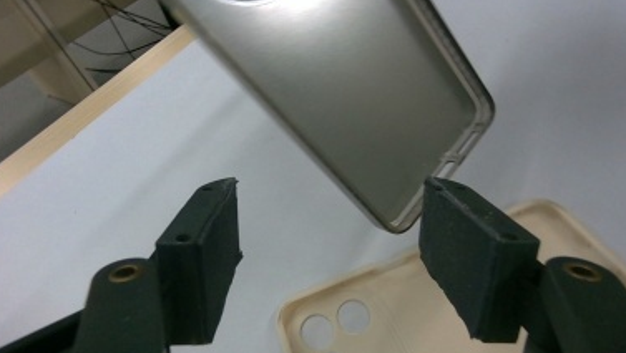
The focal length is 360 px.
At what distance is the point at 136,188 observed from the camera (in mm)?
290

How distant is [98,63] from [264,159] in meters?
2.06

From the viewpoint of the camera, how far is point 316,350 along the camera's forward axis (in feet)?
0.60

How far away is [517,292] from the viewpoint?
0.236ft

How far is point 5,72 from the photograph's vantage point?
4.216 feet

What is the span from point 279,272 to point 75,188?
0.687ft

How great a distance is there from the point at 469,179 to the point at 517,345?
104 millimetres

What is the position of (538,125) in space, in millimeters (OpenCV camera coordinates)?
(160, -37, 260)

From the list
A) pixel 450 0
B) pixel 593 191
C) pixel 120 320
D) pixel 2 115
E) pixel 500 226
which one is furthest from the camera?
pixel 2 115

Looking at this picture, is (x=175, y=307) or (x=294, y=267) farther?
(x=294, y=267)

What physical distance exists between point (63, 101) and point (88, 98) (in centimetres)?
168.3

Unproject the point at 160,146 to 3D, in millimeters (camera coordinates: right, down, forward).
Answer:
(-138, -27, 321)

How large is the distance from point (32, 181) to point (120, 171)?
0.09 metres

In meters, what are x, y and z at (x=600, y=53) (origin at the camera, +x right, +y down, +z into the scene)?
(0.230, -0.099, 0.296)

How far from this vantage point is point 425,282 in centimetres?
19.9

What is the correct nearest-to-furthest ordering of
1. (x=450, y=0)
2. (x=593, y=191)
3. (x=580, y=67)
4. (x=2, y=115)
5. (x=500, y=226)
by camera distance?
(x=500, y=226)
(x=593, y=191)
(x=580, y=67)
(x=450, y=0)
(x=2, y=115)

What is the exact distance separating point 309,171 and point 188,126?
137 millimetres

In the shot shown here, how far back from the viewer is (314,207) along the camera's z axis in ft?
0.81

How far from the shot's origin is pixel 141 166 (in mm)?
307

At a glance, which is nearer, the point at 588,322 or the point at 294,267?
the point at 588,322

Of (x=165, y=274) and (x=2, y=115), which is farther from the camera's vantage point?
(x=2, y=115)

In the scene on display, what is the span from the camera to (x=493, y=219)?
3.07 inches

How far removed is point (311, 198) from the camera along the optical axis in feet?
0.83
